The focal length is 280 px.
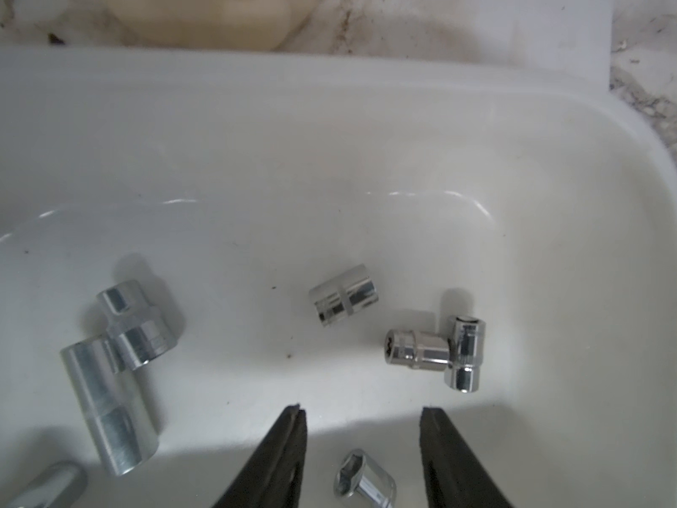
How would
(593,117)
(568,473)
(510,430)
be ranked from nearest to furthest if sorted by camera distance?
(593,117)
(568,473)
(510,430)

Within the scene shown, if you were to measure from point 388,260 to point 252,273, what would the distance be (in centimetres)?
6.0

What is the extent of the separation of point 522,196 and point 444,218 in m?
0.032

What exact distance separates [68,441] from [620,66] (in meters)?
0.306

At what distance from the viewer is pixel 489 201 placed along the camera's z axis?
123 mm

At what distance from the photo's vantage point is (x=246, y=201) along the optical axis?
0.122 meters

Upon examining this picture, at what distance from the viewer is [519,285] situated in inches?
5.07

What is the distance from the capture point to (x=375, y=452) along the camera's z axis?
0.436ft

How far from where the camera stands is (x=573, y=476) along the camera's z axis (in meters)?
0.106

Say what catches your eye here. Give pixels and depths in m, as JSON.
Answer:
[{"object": "socket", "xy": [364, 484], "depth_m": 0.129}, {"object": "storage box", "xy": [523, 153], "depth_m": 0.087}, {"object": "metal cylinder", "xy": [46, 484], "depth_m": 0.123}]

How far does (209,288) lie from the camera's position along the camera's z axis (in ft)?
0.406

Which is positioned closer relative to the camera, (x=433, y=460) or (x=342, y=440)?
(x=433, y=460)

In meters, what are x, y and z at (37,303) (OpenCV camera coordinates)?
(-0.116, 0.018, 0.120)

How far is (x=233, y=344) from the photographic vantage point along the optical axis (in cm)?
12.6

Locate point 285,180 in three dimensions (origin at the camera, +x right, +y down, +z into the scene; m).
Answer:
(-0.021, -0.028, 0.120)

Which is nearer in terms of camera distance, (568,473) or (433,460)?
(433,460)

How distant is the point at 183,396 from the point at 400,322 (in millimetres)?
99

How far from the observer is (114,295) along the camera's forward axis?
0.112 metres
